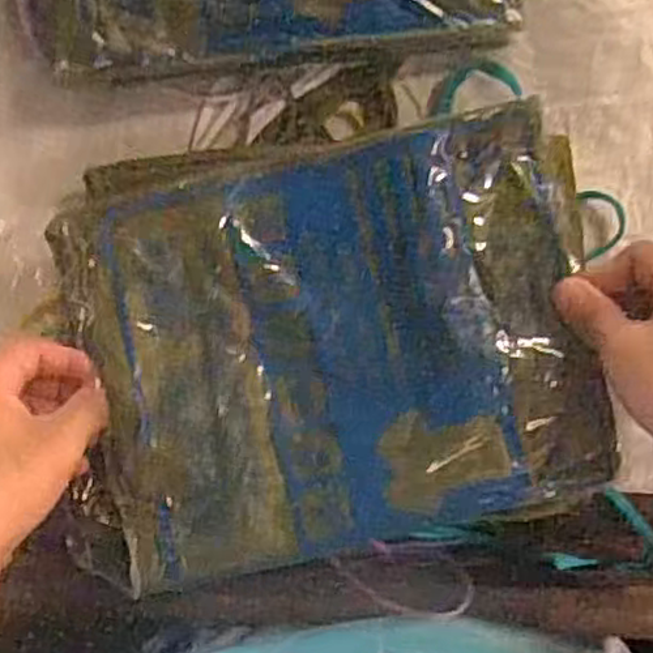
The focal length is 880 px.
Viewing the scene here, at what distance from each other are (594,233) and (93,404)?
0.305m

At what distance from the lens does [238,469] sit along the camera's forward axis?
464mm

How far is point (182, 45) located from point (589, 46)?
0.788 feet

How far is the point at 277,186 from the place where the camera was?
0.497 meters

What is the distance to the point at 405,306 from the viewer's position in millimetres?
481

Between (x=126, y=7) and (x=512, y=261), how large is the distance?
0.263 m

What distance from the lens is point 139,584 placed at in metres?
0.451

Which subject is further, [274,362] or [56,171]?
[56,171]

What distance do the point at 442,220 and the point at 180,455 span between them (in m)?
0.188

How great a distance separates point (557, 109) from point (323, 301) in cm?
19.4

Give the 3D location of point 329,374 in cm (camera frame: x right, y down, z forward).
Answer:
(0.2, 2.6, 47.8)

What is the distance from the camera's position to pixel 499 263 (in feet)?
1.575

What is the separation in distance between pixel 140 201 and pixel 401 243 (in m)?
0.144

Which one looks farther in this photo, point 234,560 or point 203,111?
point 203,111

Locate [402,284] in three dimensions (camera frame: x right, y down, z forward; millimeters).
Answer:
(41, -22, 482)

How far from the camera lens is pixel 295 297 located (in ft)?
1.594

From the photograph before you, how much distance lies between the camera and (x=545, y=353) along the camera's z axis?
1.548 feet

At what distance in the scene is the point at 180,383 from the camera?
0.471 m

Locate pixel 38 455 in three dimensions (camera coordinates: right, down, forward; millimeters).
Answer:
(-138, 61, 414)

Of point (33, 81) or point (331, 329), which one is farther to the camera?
point (33, 81)

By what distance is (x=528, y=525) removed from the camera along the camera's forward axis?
0.482 m
